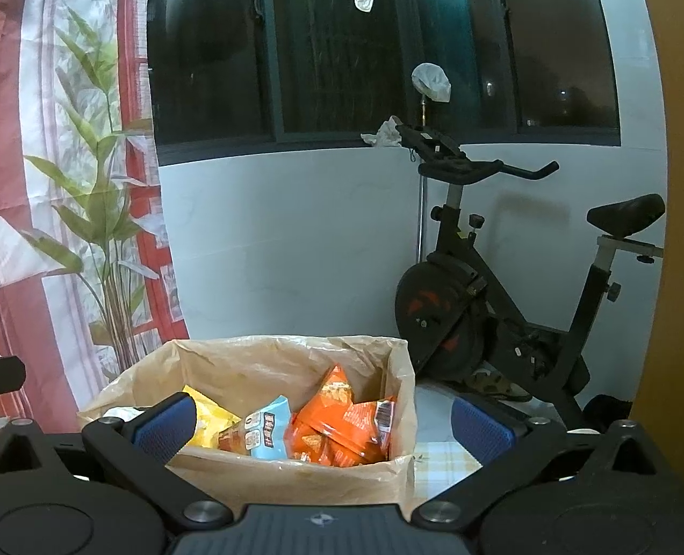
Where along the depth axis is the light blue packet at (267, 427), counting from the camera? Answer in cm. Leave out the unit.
33.4
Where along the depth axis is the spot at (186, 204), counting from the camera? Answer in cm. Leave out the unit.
120.0
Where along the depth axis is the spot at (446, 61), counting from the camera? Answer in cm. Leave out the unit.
167.4
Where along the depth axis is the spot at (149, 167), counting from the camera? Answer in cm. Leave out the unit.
84.2
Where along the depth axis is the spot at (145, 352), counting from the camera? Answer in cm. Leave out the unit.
84.1
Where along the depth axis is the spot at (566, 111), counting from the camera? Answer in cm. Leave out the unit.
121.7
